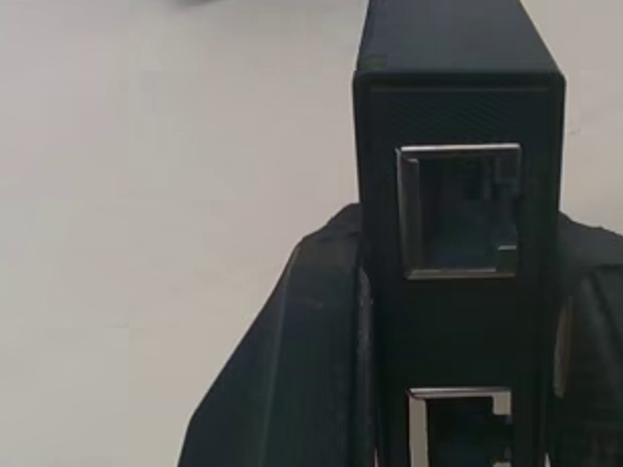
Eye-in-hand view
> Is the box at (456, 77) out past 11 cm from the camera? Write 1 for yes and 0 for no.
0
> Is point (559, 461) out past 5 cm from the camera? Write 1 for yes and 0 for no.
1
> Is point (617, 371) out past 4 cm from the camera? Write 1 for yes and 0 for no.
1
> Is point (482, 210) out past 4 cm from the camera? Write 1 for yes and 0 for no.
1
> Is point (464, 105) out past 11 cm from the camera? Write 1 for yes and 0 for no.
0
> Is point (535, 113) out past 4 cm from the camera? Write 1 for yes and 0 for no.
1
